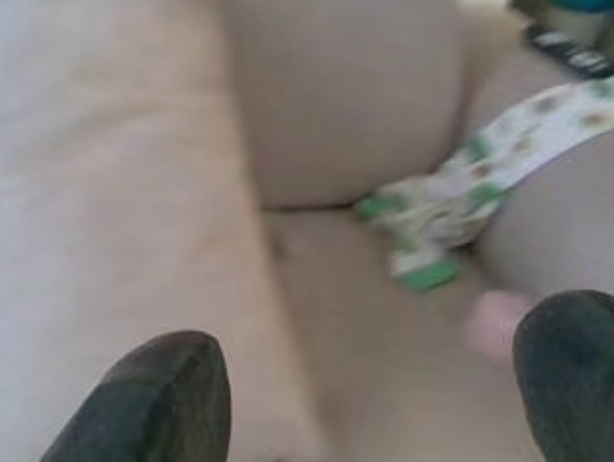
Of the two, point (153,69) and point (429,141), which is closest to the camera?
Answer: point (153,69)
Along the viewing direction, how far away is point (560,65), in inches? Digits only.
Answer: 40.1
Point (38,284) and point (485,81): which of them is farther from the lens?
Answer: point (485,81)
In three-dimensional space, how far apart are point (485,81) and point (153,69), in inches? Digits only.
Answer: 18.5
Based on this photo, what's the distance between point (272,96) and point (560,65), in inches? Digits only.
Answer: 14.5
